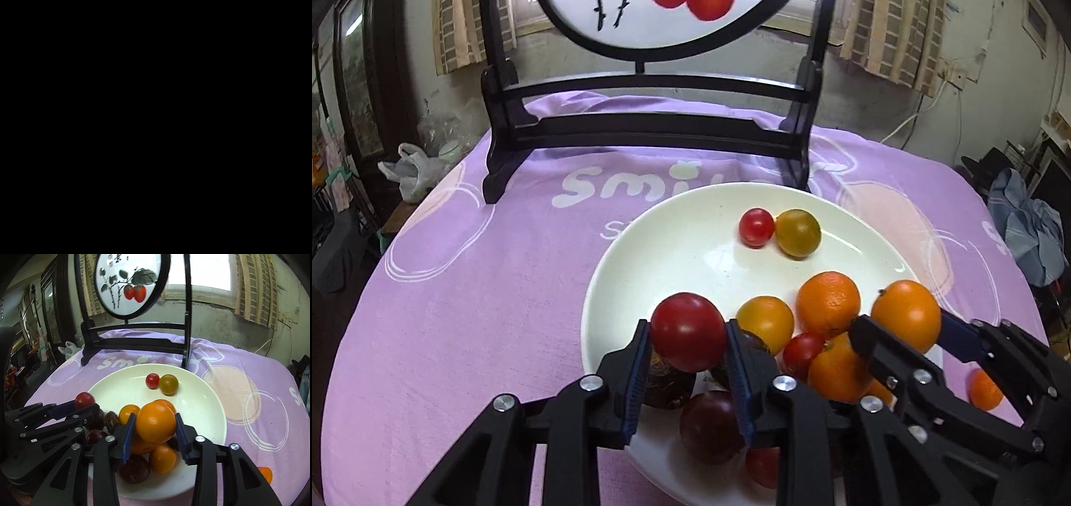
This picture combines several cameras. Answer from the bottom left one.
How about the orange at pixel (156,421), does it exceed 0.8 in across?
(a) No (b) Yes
b
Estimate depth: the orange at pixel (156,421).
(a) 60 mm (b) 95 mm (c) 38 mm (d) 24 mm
b
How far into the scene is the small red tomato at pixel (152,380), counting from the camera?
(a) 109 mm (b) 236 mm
b
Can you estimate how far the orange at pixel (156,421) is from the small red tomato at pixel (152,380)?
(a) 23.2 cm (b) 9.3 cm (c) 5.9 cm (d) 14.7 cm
d
